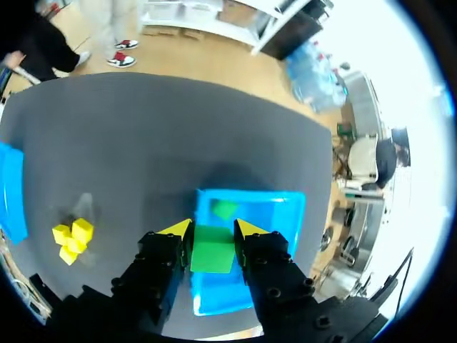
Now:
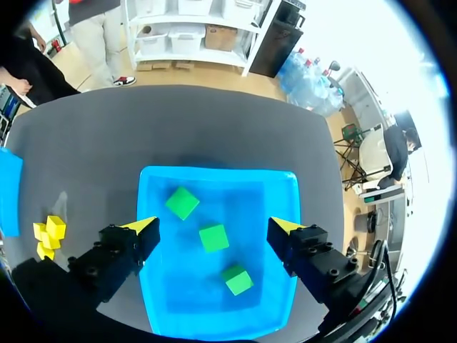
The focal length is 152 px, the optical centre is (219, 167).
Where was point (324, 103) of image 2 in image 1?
[327, 98]
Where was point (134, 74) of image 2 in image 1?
[138, 38]
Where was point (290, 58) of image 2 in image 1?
[303, 47]
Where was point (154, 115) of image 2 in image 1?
[191, 117]
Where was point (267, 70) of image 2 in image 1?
[276, 52]
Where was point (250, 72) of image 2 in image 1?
[260, 52]
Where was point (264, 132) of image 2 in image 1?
[283, 146]
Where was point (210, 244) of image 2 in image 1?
hidden
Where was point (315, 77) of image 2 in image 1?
[324, 72]
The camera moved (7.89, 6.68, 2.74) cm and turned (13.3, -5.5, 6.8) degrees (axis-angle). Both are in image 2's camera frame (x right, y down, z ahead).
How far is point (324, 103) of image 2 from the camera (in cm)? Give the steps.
Same point in image 1: (327, 98)
Lens distortion: too large to triangulate
Estimated depth ≈ 102.0 cm
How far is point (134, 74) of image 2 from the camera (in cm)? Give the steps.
Same point in image 1: (138, 38)
Lens distortion: too large to triangulate
Estimated depth ≈ 106.0 cm
